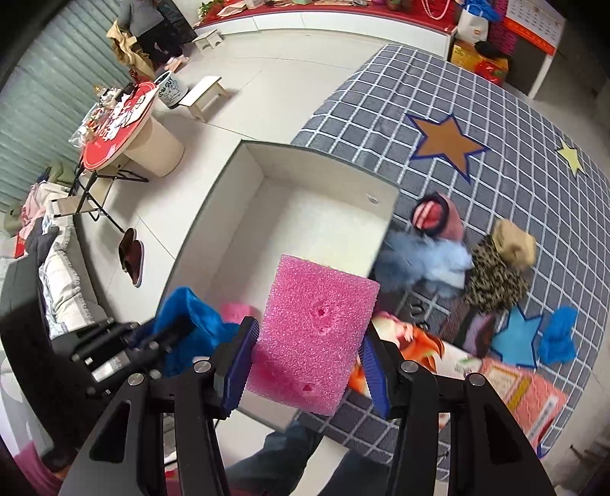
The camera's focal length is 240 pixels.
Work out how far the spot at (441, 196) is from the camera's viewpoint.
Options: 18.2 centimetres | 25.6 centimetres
25.6 centimetres

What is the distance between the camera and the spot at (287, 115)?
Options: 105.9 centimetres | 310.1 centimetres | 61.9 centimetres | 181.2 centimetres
105.9 centimetres

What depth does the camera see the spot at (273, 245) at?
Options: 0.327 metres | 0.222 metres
0.327 metres

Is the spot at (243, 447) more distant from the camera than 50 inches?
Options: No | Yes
No

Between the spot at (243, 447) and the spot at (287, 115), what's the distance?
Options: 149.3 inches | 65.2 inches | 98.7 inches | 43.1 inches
65.2 inches

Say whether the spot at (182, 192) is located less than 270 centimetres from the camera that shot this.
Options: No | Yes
Yes

